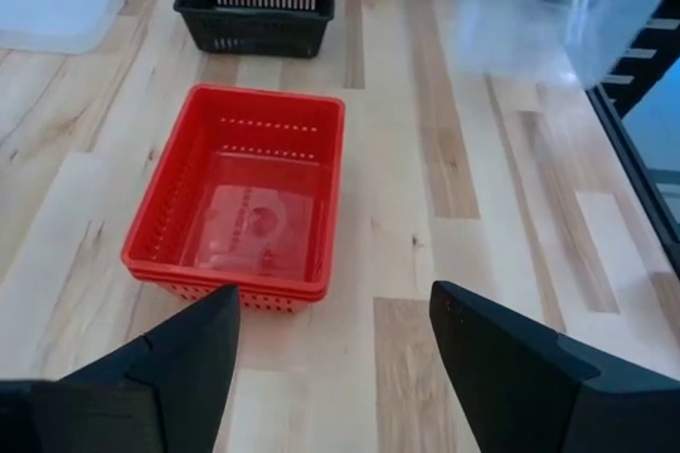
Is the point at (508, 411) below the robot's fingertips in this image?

Yes.

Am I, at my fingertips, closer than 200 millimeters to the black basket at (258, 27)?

No.

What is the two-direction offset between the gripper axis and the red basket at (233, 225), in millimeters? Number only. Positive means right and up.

-59, -48

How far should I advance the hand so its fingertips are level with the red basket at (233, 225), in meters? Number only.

0.197

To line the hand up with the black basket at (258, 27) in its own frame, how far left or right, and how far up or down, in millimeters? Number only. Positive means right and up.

-50, 108

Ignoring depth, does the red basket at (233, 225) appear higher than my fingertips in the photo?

Yes.

